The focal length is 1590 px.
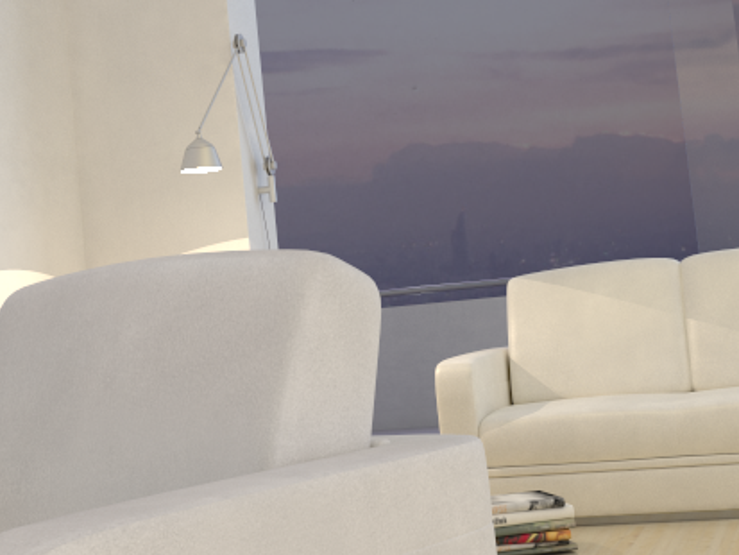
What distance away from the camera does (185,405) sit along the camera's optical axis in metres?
2.09

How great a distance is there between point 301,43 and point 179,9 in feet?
23.2

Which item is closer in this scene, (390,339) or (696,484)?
(696,484)

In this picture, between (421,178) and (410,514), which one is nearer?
(410,514)

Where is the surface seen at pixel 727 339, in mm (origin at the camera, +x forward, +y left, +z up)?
(5728, -1254, -210)

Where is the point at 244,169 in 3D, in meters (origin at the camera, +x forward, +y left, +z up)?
(6.23, 0.49, 0.43)

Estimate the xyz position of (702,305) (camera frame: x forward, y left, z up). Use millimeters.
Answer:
(5801, -1185, -93)

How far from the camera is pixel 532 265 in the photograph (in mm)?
14076

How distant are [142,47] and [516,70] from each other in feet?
26.8

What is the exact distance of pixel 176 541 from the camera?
1610 millimetres

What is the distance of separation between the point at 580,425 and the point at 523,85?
361 inches

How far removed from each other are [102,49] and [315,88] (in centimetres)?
702

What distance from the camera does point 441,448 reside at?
6.70 feet

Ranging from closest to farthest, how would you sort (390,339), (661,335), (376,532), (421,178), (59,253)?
1. (376,532)
2. (661,335)
3. (59,253)
4. (390,339)
5. (421,178)

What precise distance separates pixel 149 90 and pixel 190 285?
4.25 m

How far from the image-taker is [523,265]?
14.0 metres

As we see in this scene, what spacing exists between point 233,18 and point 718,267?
2100 mm

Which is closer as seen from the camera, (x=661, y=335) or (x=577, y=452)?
(x=577, y=452)

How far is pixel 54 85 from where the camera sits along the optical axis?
6.26 meters

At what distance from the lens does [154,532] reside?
5.21ft

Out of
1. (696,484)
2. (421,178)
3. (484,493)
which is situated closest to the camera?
(484,493)

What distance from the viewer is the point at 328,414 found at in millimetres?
2064

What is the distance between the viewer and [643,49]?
14.7m
